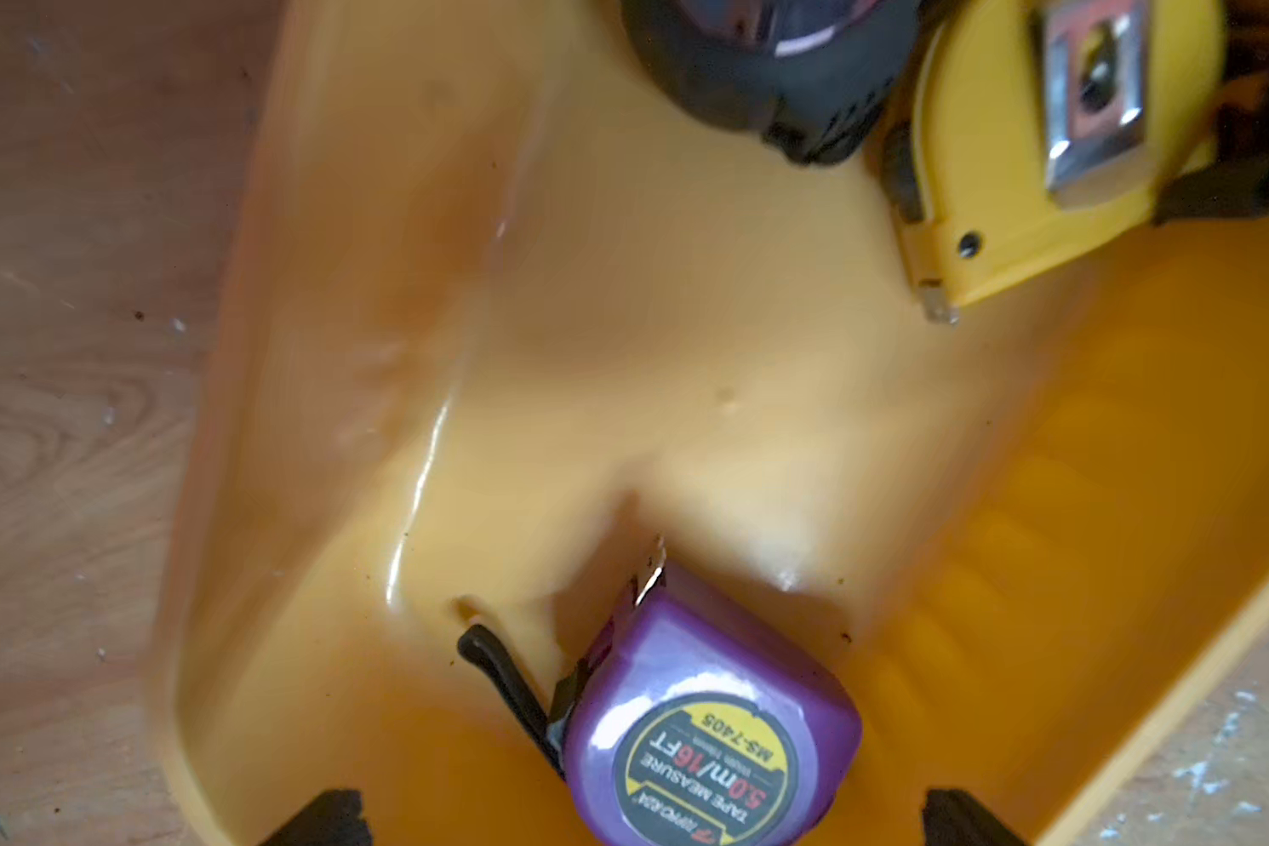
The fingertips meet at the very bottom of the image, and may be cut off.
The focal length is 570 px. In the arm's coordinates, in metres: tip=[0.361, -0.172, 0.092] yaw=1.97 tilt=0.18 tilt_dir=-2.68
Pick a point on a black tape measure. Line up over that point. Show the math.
Black tape measure: pixel (773, 52)
Where the gripper would land: (631, 668)
Gap right in the image ≈ 0.025 m
Gap up in the image ≈ 0.115 m
Image right, in the arm's axes = (cos(yaw), sin(yaw)) = (cos(1.97), sin(1.97)) = (-0.389, 0.921)
Image up, in the arm's axes = (-sin(yaw), cos(yaw)) = (-0.921, -0.389)
Move = gap right · image right + gap up · image up = 0.025 · (-0.389, 0.921) + 0.115 · (-0.921, -0.389) = (-0.116, -0.022) m
Goal = tip + move = (0.361, -0.172) + (-0.116, -0.022) = (0.245, -0.194) m
Distance to move = √((-0.116)² + (-0.022)²) = 0.118 m
Lined up to begin with (within 0.02 m)? 0.118 ≥ 0.02, so no
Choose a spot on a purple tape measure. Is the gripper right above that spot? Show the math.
Purple tape measure: pixel (700, 758)
Where the gripper would land: (631, 668)
Gap right in the image ≈ 0.017 m
Gap up in the image ≈ -0.024 m
Image right, in the arm's axes = (cos(yaw), sin(yaw)) = (cos(1.97), sin(1.97)) = (-0.389, 0.921)
Image up, in the arm's axes = (-sin(yaw), cos(yaw)) = (-0.921, -0.389)
Move = gap right · image right + gap up · image up = 0.017 · (-0.389, 0.921) + (-0.024) · (-0.921, -0.389) = (0.015, 0.025) m
Goal = tip + move = (0.361, -0.172) + (0.015, 0.025) = (0.376, -0.147) m
Distance to move = √(0.015² + 0.025²) = 0.029 m
Lined up (within 0.02 m)? 0.029 ≥ 0.02, so no
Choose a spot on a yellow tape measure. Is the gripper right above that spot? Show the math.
Yellow tape measure: pixel (1047, 148)
Where the gripper would land: (631, 668)
Gap right in the image ≈ 0.082 m
Gap up in the image ≈ 0.104 m
Image right, in the arm's axes = (cos(yaw), sin(yaw)) = (cos(1.97), sin(1.97)) = (-0.389, 0.921)
Image up, in the arm's axes = (-sin(yaw), cos(yaw)) = (-0.921, -0.389)
Move = gap right · image right + gap up · image up = 0.082 · (-0.389, 0.921) + 0.104 · (-0.921, -0.389) = (-0.128, 0.035) m
Goal = tip + move = (0.361, -0.172) + (-0.128, 0.035) = (0.233, -0.137) m
Distance to move = √((-0.128)² + 0.035²) = 0.133 m
Lined up (within 0.02 m)? 0.133 ≥ 0.02, so no
